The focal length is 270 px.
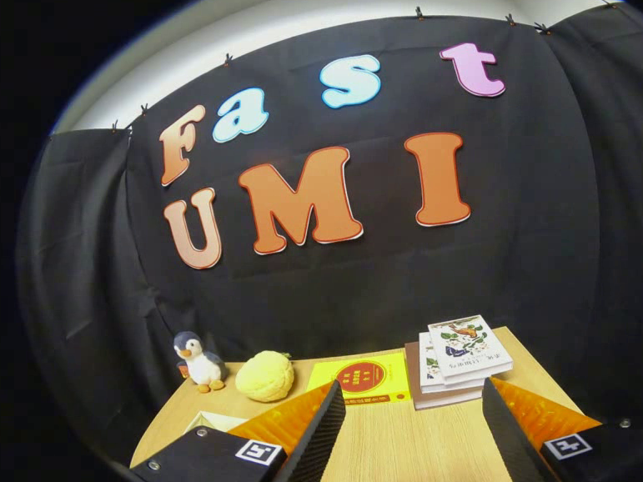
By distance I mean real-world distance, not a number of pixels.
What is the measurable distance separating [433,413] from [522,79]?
1.18 metres

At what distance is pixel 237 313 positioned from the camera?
98.3 centimetres

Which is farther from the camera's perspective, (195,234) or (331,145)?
(195,234)

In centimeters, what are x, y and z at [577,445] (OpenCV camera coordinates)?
(6.8, 7.0, 2.9)

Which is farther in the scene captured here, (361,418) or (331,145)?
(331,145)

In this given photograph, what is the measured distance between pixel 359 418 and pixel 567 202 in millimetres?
938

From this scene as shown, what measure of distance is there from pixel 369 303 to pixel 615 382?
1.04 meters

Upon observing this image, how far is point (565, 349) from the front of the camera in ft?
2.12

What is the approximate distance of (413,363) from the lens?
0.57 meters

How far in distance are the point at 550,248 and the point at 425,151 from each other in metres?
0.54

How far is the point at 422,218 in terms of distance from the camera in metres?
0.76

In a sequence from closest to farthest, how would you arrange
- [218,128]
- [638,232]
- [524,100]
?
[638,232]
[524,100]
[218,128]

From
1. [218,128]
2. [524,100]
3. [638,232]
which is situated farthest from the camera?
[218,128]

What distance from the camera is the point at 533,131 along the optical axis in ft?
2.02

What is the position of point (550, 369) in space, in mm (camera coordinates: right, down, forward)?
(857, 573, 669)

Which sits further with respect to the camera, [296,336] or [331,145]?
[296,336]

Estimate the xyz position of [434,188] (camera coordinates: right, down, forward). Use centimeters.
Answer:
(31.7, -18.6, 74.1)

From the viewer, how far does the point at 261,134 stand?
0.86m

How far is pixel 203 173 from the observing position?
0.94 m

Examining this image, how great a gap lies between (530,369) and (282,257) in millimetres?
797

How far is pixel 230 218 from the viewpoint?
0.92 m

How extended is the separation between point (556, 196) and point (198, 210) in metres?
1.24

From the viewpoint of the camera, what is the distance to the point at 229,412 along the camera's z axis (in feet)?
1.93
